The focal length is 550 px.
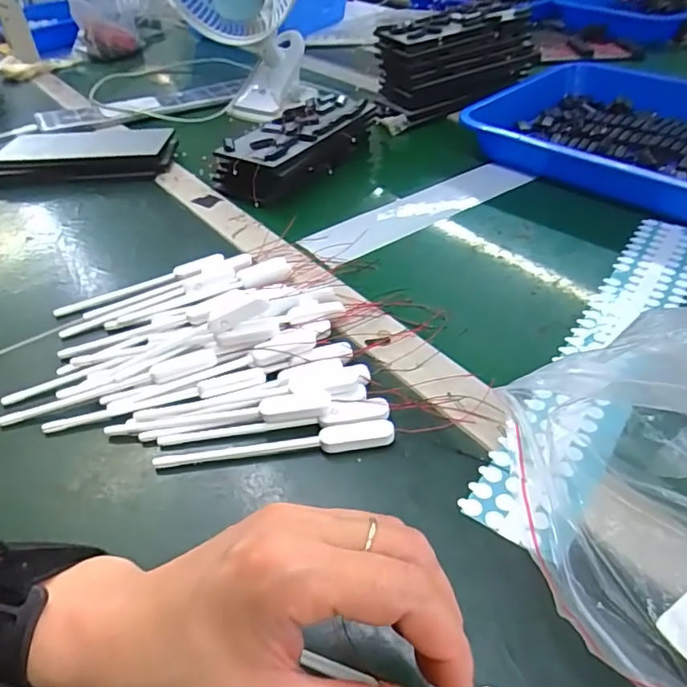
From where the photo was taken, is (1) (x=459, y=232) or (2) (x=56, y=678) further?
(1) (x=459, y=232)

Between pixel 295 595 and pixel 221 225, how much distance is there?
443 mm

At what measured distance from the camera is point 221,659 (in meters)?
0.171

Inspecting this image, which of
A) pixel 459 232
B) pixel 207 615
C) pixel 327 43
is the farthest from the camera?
pixel 327 43

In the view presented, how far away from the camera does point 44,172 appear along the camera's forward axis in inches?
25.09

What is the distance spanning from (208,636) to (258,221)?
1.430 feet

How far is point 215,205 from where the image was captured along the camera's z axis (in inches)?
22.96

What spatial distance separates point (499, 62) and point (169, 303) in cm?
55.7

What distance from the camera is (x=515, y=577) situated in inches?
10.46

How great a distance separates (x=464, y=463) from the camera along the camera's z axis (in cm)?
32.6

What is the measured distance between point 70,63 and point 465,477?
1131 millimetres

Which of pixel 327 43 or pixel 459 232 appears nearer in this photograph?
pixel 459 232

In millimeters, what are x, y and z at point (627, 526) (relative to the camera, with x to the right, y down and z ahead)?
(148, 96, 287)

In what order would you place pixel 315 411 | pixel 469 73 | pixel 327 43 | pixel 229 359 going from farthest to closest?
pixel 327 43
pixel 469 73
pixel 229 359
pixel 315 411

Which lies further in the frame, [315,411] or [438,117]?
[438,117]

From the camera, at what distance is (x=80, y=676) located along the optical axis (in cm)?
18.3

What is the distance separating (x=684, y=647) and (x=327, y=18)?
1.159m

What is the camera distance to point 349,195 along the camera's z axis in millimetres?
624

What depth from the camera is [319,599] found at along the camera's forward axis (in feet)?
0.554

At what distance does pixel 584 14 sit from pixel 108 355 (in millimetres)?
1149

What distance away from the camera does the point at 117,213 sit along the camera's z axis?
23.38 inches

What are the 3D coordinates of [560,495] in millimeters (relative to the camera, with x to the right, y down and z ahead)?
(120, 84, 305)

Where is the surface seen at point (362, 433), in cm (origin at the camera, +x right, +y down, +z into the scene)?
(1.2, 5.5, 33.7)
